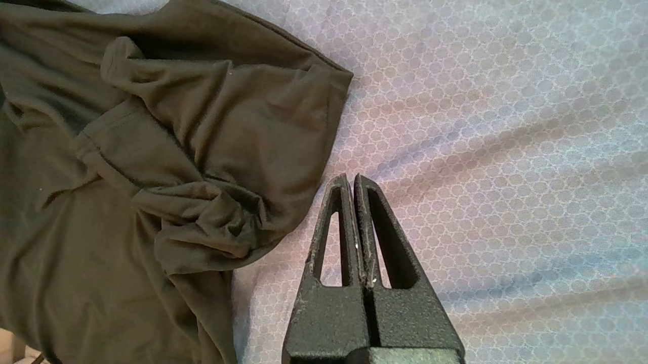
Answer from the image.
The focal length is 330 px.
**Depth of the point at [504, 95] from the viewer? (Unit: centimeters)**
19.2 centimeters or so.

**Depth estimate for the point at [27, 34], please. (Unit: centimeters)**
Estimated at 28.1 centimeters.

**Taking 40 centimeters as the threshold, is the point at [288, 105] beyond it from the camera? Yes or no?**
No

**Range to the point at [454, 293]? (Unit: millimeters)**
The point at [454, 293] sits about 215 millimeters away.

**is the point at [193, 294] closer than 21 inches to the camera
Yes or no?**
Yes

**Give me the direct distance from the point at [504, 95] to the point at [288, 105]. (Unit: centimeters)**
Best guess: 13.4 centimeters.

